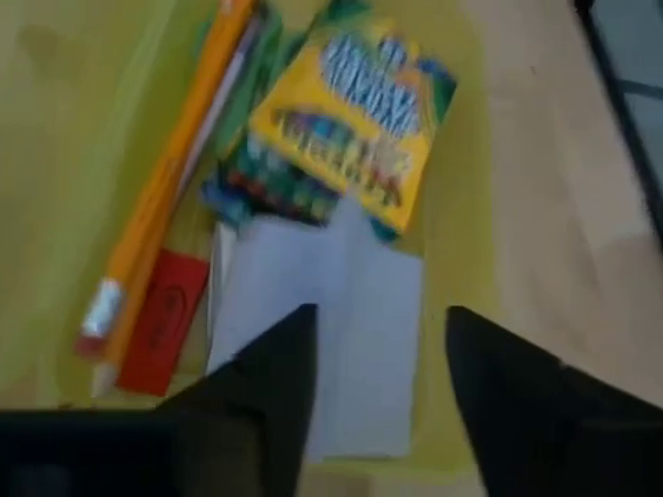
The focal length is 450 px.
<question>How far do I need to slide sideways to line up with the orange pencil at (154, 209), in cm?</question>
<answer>7.2cm left</answer>
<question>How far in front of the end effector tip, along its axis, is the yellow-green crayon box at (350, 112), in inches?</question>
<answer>3.5in</answer>
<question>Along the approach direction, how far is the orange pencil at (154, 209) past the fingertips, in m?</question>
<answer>0.042m</answer>
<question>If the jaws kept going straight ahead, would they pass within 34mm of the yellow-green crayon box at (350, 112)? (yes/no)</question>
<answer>No</answer>
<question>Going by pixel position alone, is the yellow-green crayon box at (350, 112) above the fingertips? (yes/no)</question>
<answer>Yes</answer>
